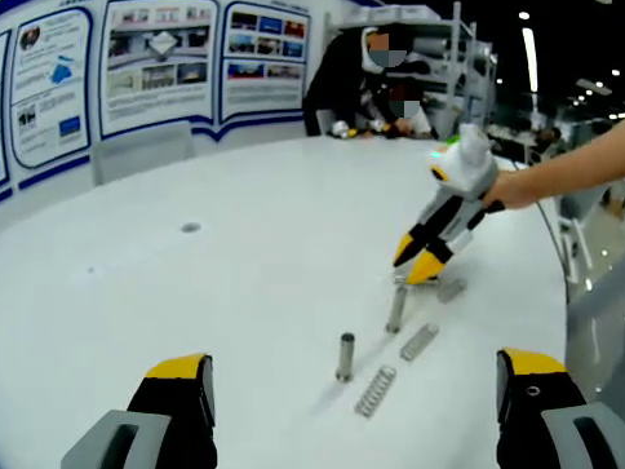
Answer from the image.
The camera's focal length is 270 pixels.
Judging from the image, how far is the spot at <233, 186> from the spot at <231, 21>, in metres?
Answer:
1.98
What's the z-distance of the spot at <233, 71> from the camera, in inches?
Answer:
77
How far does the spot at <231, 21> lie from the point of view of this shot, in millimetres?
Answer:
1694
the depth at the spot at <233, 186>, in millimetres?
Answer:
677
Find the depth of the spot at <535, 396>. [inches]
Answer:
2
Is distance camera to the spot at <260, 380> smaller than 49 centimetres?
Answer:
Yes.
